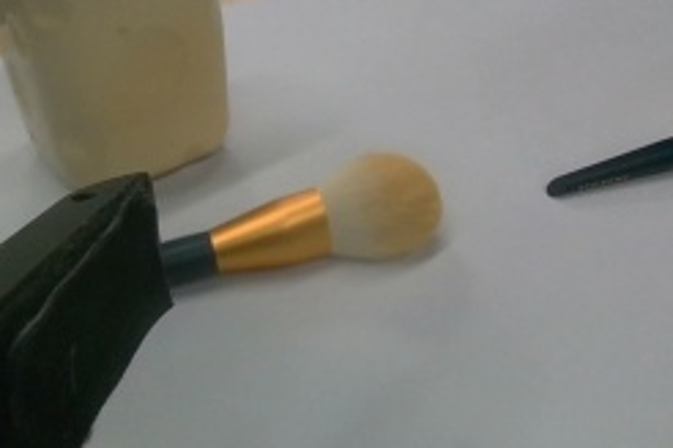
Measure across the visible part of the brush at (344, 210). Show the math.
Physical size ≈ 9.1 cm
Endpoints: (216, 227), (439, 198)
Size in pixels = sqrt((439 - 216)^2 + (227 - 198)^2) = 225 px
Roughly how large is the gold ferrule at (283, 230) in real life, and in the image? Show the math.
Physical size ≈ 4.4 cm
Endpoints: (215, 248), (327, 220)
Size in pixels = sqrt((327 - 215)^2 + (248 - 220)^2) = 115 px
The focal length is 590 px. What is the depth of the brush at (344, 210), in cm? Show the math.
Depth = focal length * physical size / size in pixels = 590 * 9.1 / 225 = 23.9 cm
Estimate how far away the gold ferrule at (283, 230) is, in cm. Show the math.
Depth = focal length * physical size / size in pixels = 590 * 4.4 / 115 = 22.6 cm
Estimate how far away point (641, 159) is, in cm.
30.8
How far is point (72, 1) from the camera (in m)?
0.214
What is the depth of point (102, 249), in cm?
7.5
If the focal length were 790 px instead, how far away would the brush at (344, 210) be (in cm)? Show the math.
Depth = focal length * physical size / size in pixels = 790 * 9.1 / 225 = 32.0 cm
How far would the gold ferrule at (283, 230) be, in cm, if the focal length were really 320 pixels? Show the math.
Depth = focal length * physical size / size in pixels = 320 * 4.4 / 115 = 12.2 cm
